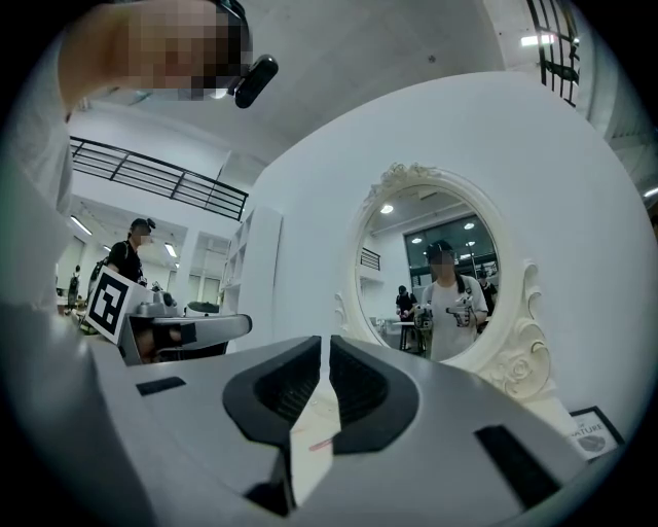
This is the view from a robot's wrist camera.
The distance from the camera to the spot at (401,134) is 54.2 cm.
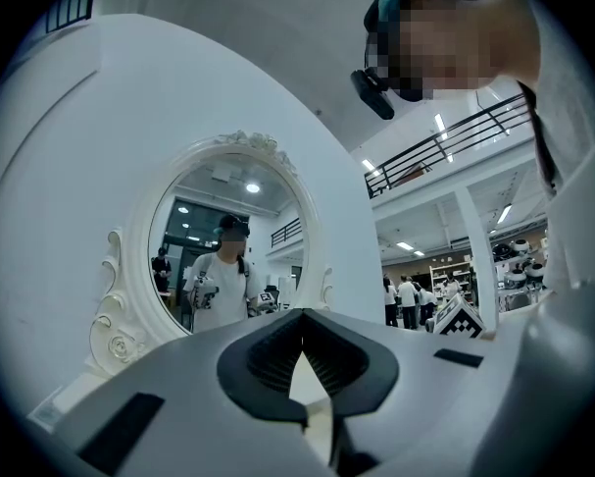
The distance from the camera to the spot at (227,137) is 38.0 cm.
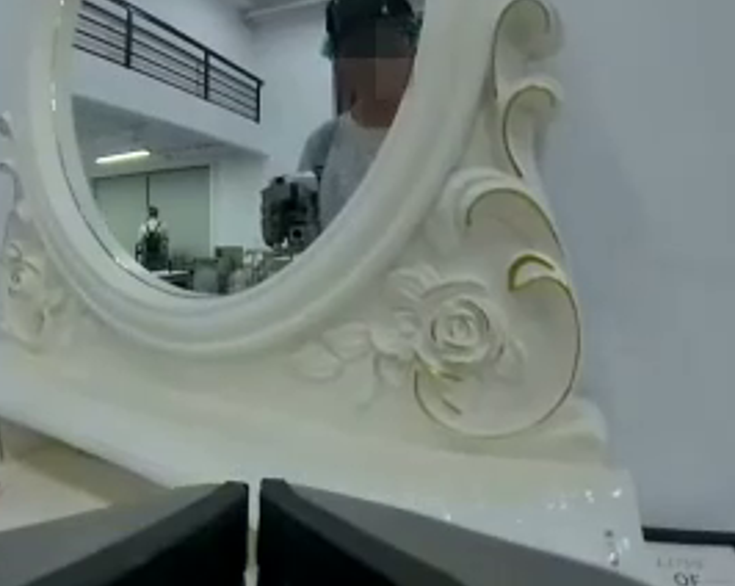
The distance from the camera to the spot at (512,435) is 30.3 cm.
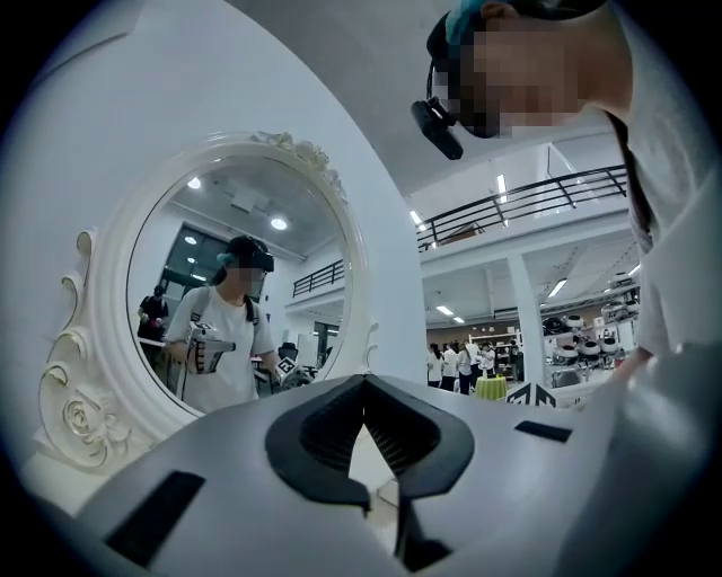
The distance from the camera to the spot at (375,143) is 310.9 cm.
